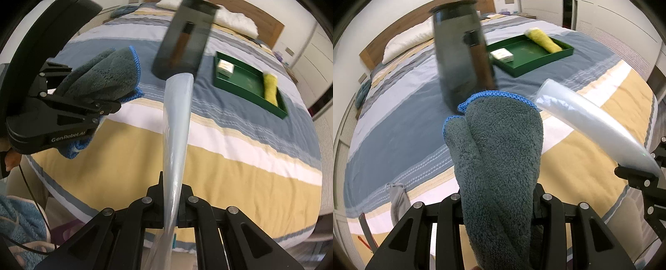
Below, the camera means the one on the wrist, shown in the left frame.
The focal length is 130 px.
Let me check the distance from the spot at pixel (96, 194) to the spot at pixel (82, 198).
A. 3.5 cm
B. 1.9 cm
A.

The spot at pixel (105, 197) and the spot at pixel (139, 139): which is further from the camera?
A. the spot at pixel (139, 139)
B. the spot at pixel (105, 197)
A.

closer to camera: the spot at pixel (94, 183) or the spot at pixel (203, 211)?
A. the spot at pixel (94, 183)
B. the spot at pixel (203, 211)
B.

Say the depth of the spot at pixel (96, 194).
A. 28.8 cm
B. 20.0 cm
B.

Is the gap between the camera and the spot at pixel (73, 199) smaller than 30 cm?
A. Yes
B. No
A.

Estimate depth: the spot at pixel (82, 198).
A. 9.9 cm
B. 19.3 cm
C. 37.7 cm
B.

Report the point-to-point distance between the spot at pixel (94, 183) and the spot at pixel (203, 211).
A. 44.6 cm
B. 21.4 cm
B.

